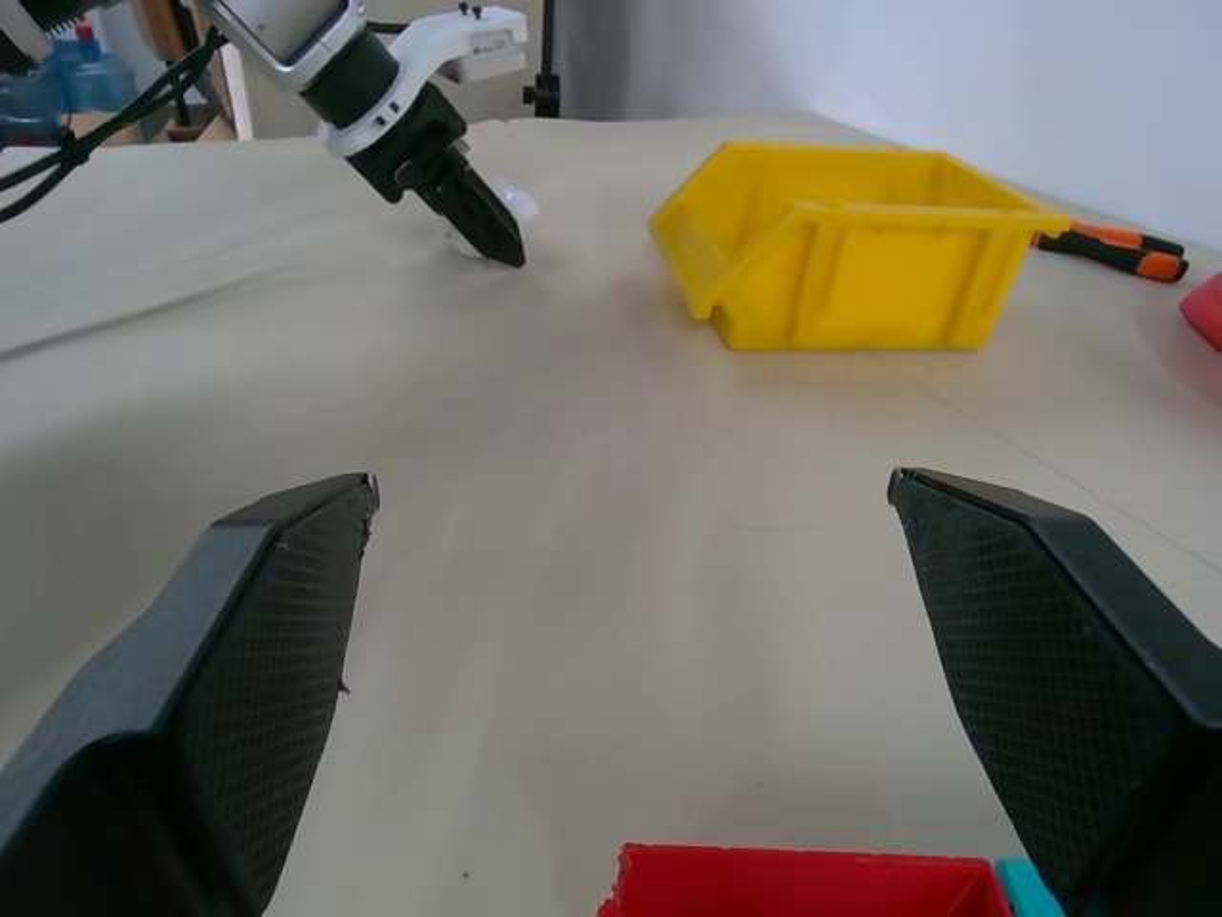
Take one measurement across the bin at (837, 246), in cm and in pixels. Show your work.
True size ~ 18.9 cm
Opposite edges: (659, 246), (1032, 246)
Size in the image = 1032 - 659 = 373 px
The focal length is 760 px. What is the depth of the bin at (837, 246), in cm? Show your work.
Distance = focal length * true size / size in the image = 760 * 18.9 / 373 = 38.5 cm
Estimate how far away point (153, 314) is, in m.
0.379
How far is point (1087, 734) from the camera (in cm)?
6.5
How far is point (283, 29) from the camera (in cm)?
34.0
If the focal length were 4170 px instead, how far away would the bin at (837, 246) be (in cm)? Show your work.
Distance = focal length * true size / size in the image = 4170 * 18.9 / 373 = 211.3 cm
